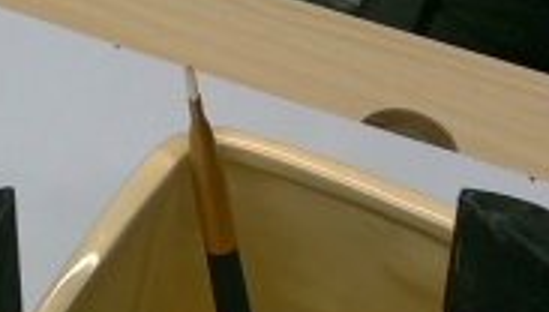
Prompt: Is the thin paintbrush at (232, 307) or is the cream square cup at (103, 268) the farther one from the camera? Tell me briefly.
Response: I'd go with the thin paintbrush.

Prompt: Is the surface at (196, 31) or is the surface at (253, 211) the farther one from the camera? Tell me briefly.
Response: I'd go with the surface at (196, 31).

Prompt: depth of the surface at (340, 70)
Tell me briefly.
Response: 36.5cm from the camera.

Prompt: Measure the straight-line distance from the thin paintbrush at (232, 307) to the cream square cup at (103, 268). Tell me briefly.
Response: Straight line: 3.6cm.

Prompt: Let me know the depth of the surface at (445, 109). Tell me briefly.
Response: Looks like 35.5cm.

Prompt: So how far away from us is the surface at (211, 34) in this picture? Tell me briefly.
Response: It's roughly 37.4cm from the lens.

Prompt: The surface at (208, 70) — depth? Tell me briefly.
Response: The surface at (208, 70) sits about 35.5cm away.

